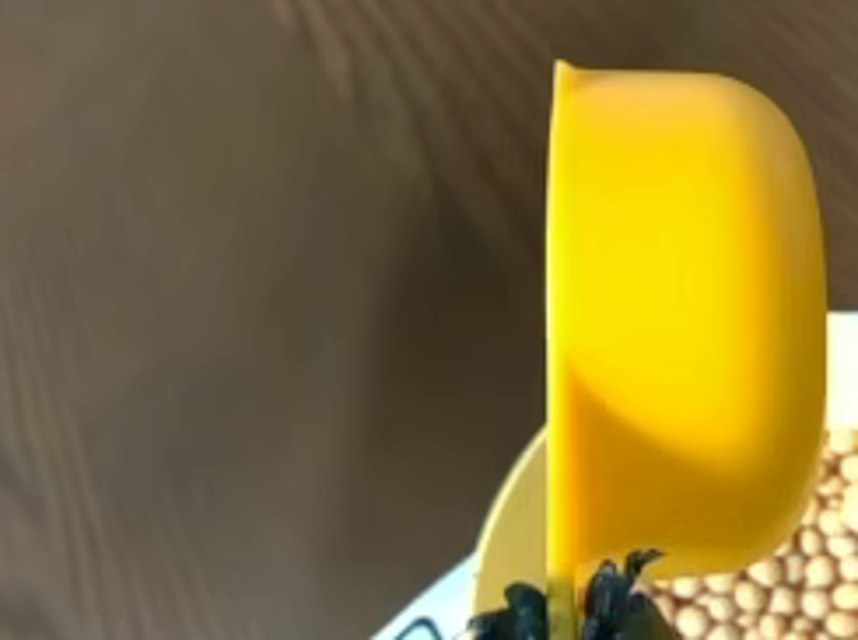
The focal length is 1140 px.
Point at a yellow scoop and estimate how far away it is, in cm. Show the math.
Location: (684, 222)
Opposite edges: (686, 75), (686, 571)
Span in the image = 571 − 75 = 496 px
Real span ≈ 5.4 cm
Depth = focal length × real span / span in the image = 1140 × 5.4 / 496 = 12.4 cm
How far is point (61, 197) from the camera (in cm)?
50.1
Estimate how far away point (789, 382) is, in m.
0.115
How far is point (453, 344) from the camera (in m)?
0.371
